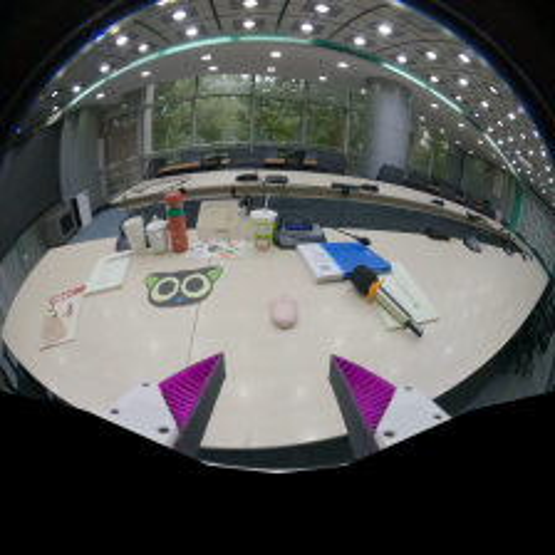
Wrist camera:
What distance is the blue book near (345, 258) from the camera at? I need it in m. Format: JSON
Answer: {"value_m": 0.704}
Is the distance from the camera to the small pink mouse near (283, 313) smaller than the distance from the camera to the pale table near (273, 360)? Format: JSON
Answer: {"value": false}
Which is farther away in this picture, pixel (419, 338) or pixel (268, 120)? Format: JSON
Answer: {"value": "pixel (268, 120)"}
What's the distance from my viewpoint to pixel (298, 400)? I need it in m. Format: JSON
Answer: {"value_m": 0.343}
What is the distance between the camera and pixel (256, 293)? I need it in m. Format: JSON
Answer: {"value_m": 0.580}
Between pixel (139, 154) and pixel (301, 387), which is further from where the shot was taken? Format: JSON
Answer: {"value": "pixel (139, 154)"}
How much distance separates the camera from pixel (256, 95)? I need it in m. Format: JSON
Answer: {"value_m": 3.773}
